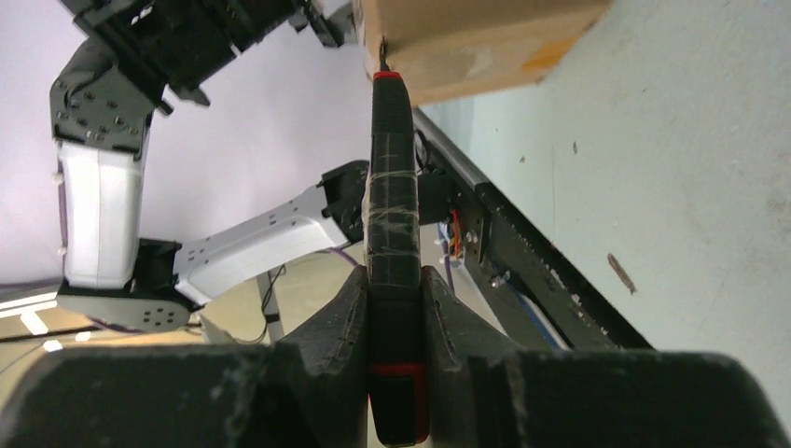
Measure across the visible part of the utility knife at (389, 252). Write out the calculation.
Actual size ≈ 1.7 cm
Endpoints: (367, 254), (420, 251)
Size in the image = √((420 - 367)² + (254 - 251)²) = 53 px
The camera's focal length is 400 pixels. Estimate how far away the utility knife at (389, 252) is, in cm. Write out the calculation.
Distance from the camera = focal length × actual size / size in the image = 400 × 1.7 / 53 = 12.8 cm
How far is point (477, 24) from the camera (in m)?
0.198
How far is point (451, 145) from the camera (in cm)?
49.5
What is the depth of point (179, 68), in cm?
29.3
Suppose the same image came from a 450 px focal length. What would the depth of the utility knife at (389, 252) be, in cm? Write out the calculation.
Distance from the camera = focal length × actual size / size in the image = 450 × 1.7 / 53 = 14.4 cm
